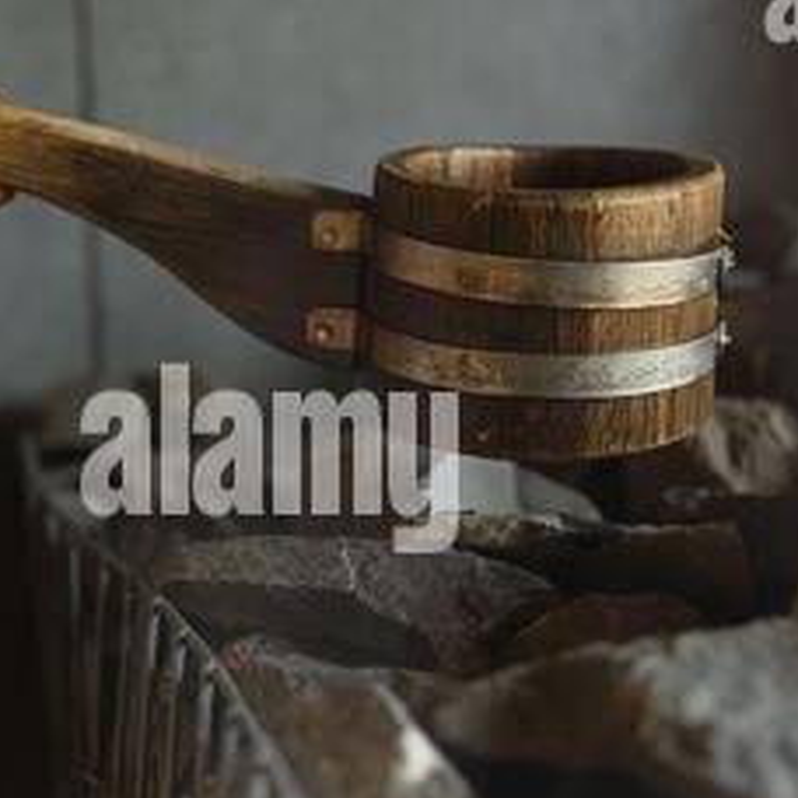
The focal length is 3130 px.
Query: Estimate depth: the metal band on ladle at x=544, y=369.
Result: 1.20 meters.
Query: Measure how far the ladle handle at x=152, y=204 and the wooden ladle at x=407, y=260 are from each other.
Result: About 0.12 meters.
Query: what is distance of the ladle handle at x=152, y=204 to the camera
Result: Close to 1.27 meters.
